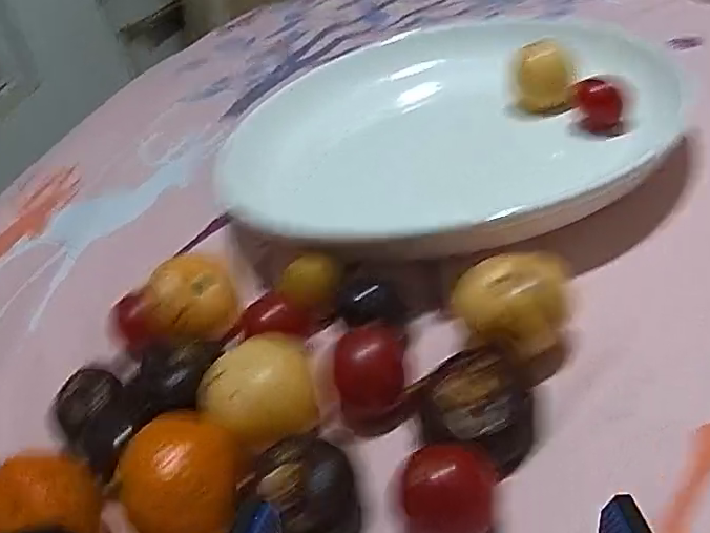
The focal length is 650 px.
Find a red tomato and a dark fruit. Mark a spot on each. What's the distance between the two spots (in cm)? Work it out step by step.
Red tomato: at (446, 484), depth ≈ 16.7 cm
Dark fruit: at (476, 398), depth ≈ 19.4 cm
Gap in the image plane ≈ 2.2 cm
Depth gap = 19.4 - 16.7 = 2.7 cm
Total distance = √(gap in the image plane² + depth gap²) = √(2.2² + 2.7²) = 3.5 cm
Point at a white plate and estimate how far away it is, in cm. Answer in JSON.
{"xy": [399, 147], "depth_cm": 35.9}
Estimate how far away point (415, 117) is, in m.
0.387
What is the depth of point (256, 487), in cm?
18.5
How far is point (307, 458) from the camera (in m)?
0.189
